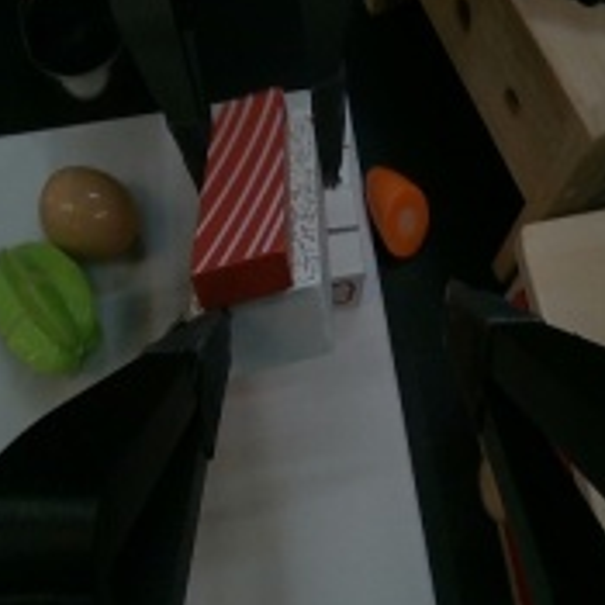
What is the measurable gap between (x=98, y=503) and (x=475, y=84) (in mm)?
284

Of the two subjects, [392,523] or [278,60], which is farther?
[278,60]

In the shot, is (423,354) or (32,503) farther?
(423,354)

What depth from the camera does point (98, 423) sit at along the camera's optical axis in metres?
0.088

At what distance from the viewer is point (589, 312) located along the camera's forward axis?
22.1 cm

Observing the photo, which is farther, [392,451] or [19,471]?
[392,451]

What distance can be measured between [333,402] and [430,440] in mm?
56

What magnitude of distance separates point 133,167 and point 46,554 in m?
0.328

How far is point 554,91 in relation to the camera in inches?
9.35

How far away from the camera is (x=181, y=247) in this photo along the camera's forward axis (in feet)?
1.154

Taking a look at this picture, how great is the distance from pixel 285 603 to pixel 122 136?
0.841ft

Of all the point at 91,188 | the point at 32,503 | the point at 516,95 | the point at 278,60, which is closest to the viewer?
the point at 32,503

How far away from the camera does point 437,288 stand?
0.341 meters

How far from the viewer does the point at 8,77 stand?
15.86 inches

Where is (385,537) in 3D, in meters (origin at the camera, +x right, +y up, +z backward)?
(0.044, -0.092, -0.290)

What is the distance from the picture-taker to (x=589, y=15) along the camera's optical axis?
240mm

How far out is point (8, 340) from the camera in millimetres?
305

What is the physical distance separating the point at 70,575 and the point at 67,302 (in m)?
0.263

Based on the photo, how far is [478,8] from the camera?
10.86 inches

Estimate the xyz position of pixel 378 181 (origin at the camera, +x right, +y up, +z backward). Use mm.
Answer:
(48, 57, -340)

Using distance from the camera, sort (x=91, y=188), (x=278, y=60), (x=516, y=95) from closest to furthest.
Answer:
(x=516, y=95) → (x=91, y=188) → (x=278, y=60)

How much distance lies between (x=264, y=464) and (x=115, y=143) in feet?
0.667

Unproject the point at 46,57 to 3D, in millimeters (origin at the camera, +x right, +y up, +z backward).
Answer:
(-183, 131, -380)
